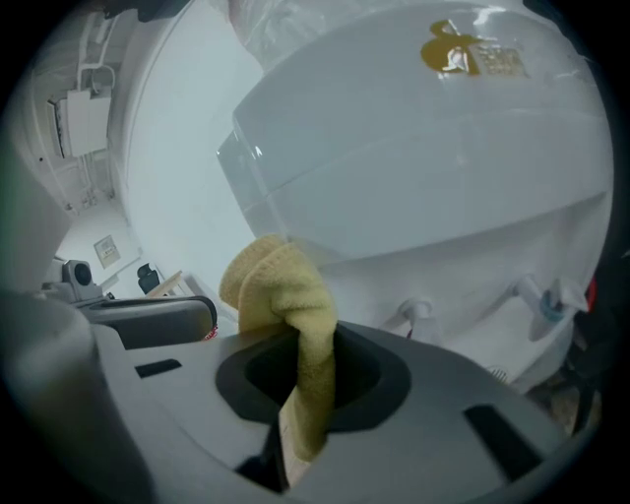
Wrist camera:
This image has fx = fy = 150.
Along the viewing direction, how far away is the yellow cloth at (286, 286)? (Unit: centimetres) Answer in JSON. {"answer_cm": 9.1}
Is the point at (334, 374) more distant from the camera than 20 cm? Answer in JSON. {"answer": false}
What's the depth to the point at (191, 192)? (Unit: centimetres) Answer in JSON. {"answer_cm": 50.8}
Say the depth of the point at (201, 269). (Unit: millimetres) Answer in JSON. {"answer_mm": 813}
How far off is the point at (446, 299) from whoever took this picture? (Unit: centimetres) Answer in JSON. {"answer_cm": 9.9}
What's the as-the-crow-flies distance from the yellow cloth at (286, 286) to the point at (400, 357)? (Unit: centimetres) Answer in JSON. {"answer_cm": 7.2}
